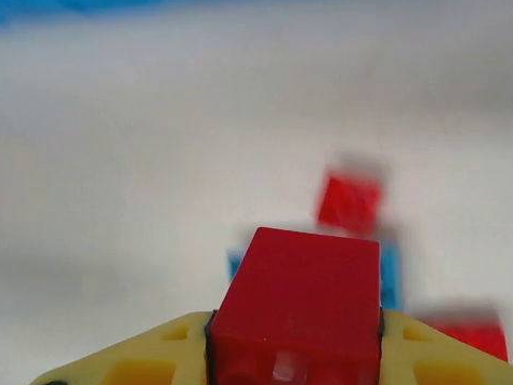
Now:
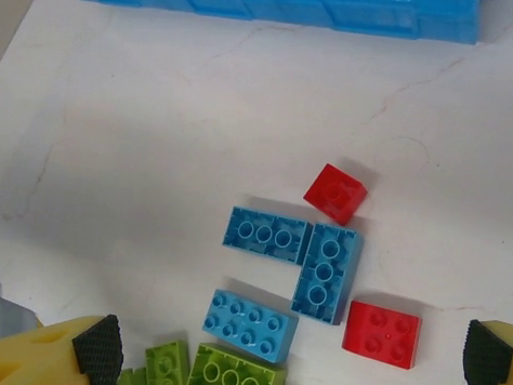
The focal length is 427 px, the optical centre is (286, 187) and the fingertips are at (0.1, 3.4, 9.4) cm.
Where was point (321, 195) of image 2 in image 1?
[333, 210]
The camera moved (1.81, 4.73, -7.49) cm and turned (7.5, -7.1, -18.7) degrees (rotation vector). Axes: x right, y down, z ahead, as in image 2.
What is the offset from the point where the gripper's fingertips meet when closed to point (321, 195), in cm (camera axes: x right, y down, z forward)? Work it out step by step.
Same point in image 1: (333, 210)
Lens distortion: small
Without the rotation = (333, 210) rotated by (-7.5, 7.1, 18.7) degrees = (368, 290)
Shift in y = 290 - 195 = 95 px
Pixels from centre = 290 - 187 = 103 px
Depth = (focal length * move down - pixels from centre * move ahead) / shift = (427 * 4.73 - 103 * (-7.49)) / 95 = (2019.71 - (-771.47)) / 95 = 2791.18 / 95 = 29.4 cm
Right of the camera = (x - centre x) * depth / focal length = (321 - 286) * 29.4 / 427 = 2.4 cm
Down from the camera = (y - centre y) * depth / focal length = (195 - 187) * 29.4 / 427 = 0.6 cm
Offset = (right, down, depth) - fingertips = (2.4, 0.6, 29.4) - (0.1, 3.4, 9.4) = (2.3, -2.8, 20.0) cm
Between the fingers? no
